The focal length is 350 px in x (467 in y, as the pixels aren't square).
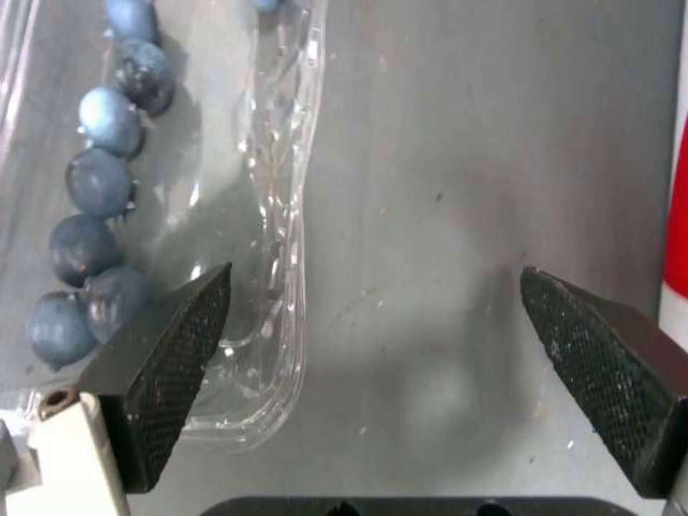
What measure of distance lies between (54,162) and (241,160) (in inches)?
3.18

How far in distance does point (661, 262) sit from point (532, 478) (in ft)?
0.273

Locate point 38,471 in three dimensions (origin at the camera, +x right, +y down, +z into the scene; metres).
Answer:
(-0.055, 0.028, 0.062)

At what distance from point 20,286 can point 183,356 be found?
10.3 centimetres

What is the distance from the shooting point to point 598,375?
3.35 inches

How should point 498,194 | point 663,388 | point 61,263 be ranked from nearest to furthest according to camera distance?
point 663,388
point 61,263
point 498,194

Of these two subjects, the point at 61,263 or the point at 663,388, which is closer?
the point at 663,388

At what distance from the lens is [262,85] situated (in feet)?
0.497

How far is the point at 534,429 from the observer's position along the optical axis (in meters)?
0.124

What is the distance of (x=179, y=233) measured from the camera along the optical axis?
0.458ft

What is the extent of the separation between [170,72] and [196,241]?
56 millimetres

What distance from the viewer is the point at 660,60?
0.511 ft

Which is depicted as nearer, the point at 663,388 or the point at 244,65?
the point at 663,388

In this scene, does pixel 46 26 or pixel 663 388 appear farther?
pixel 46 26

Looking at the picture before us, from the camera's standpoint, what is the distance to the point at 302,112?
150 mm

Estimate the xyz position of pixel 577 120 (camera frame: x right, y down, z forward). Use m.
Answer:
(0.100, -0.045, 0.149)

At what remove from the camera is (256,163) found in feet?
0.474

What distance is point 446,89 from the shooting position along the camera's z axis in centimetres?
15.2

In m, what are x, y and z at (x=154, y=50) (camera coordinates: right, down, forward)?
(-0.078, -0.064, 0.140)

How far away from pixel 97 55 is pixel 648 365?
21.0cm

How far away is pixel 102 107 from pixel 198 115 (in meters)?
0.034

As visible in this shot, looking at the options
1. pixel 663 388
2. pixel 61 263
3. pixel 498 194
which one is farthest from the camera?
pixel 498 194

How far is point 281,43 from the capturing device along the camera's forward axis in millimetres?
156
